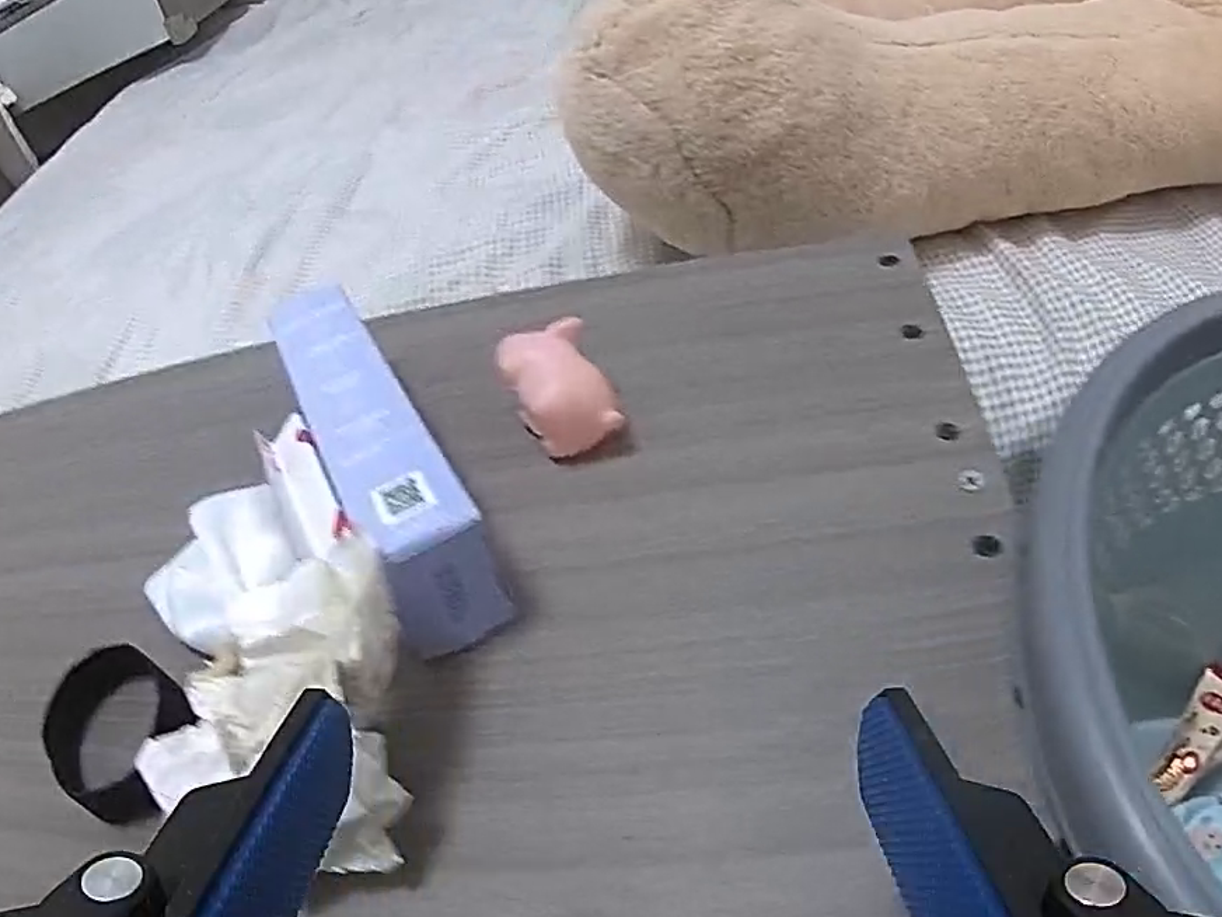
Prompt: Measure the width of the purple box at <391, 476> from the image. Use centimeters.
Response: 3.2 centimetres

